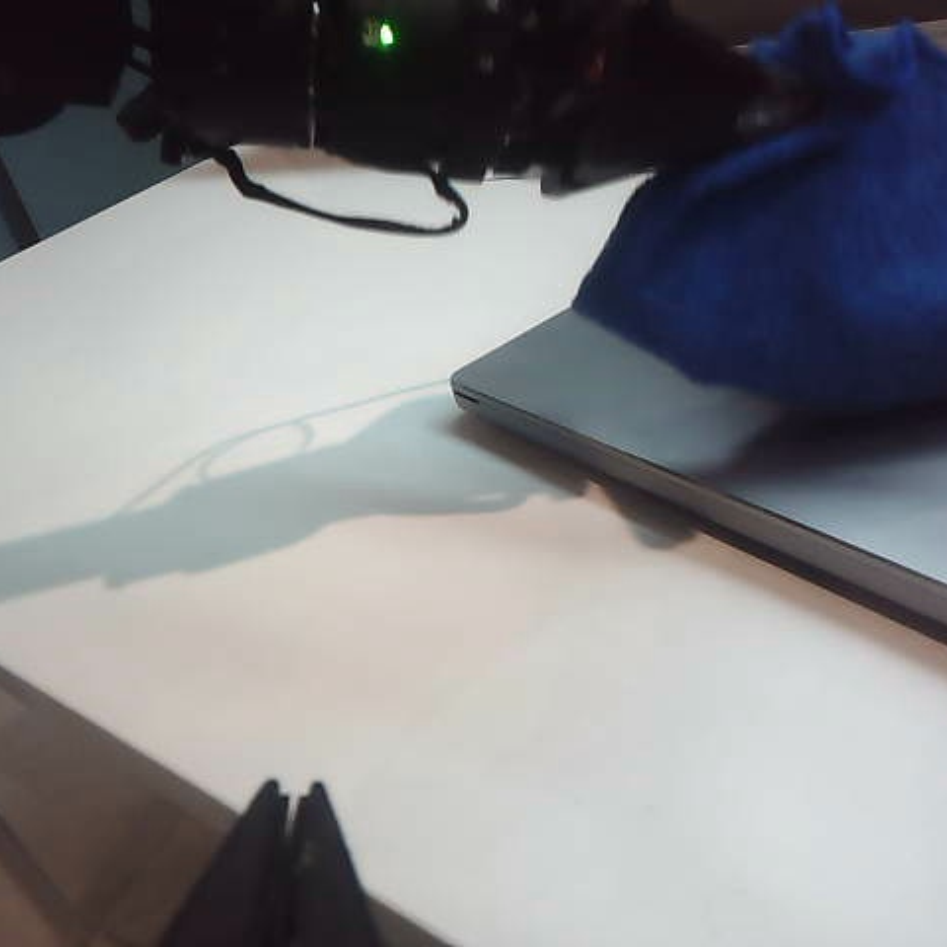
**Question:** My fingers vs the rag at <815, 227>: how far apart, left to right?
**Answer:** 13.6 centimeters to the right

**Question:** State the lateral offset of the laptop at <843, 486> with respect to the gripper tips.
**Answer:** 15.6 centimeters to the right

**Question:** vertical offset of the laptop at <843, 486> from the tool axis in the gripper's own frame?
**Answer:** 7.7 centimeters down

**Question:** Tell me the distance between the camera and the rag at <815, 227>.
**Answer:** 27.1 centimeters

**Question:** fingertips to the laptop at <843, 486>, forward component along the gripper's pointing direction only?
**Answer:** 18.9 centimeters

